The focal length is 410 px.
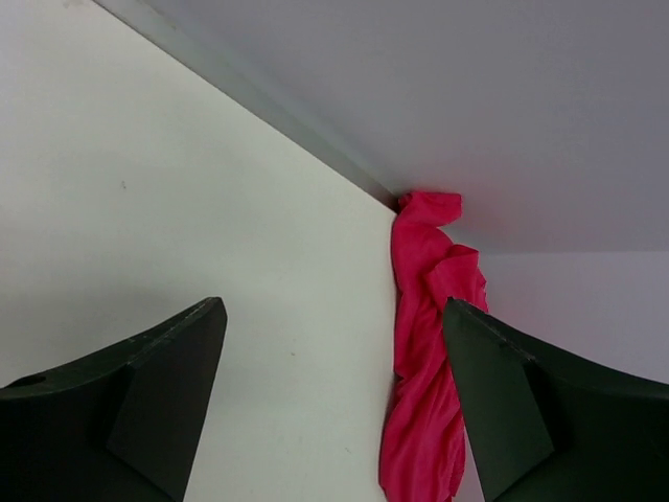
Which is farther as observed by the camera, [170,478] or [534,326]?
[534,326]

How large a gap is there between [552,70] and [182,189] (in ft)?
0.784

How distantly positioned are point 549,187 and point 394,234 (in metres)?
0.153

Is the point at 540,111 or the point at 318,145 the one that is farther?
the point at 318,145

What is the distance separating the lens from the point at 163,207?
0.829ft

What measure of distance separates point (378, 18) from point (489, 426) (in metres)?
0.222

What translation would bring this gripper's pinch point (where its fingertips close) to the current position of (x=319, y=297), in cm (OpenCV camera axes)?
(-1.0, 2.1, 20.6)

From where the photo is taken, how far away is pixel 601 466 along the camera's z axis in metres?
0.060

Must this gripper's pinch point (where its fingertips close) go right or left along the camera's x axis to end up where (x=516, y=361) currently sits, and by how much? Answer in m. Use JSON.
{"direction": "right", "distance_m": 0.039}

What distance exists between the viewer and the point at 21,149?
19.9cm

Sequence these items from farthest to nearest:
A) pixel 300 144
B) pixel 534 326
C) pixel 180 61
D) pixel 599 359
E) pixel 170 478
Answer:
pixel 534 326 → pixel 599 359 → pixel 300 144 → pixel 180 61 → pixel 170 478

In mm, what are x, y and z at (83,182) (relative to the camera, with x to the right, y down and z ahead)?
(-133, -36, 219)

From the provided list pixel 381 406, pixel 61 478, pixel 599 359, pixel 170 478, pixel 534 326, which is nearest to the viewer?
pixel 61 478

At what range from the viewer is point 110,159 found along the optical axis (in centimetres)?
23.0

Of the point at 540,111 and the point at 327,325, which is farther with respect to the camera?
the point at 327,325

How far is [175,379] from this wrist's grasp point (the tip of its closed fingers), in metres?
0.061

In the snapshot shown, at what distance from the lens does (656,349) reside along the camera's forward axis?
45.4 centimetres

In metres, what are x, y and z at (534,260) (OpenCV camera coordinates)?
(0.284, 0.016, 0.571)

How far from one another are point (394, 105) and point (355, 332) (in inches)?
8.09

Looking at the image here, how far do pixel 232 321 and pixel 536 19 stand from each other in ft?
0.843

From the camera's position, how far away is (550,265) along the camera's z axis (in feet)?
1.820

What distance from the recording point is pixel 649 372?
452mm

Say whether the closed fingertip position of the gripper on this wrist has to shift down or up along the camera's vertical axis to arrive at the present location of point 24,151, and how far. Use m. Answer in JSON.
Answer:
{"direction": "up", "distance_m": 0.069}

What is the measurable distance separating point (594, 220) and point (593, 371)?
421 mm

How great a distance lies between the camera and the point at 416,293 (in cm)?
45.8

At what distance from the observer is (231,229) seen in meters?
0.289

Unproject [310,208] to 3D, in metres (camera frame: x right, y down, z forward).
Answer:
(-0.017, -0.034, 0.350)
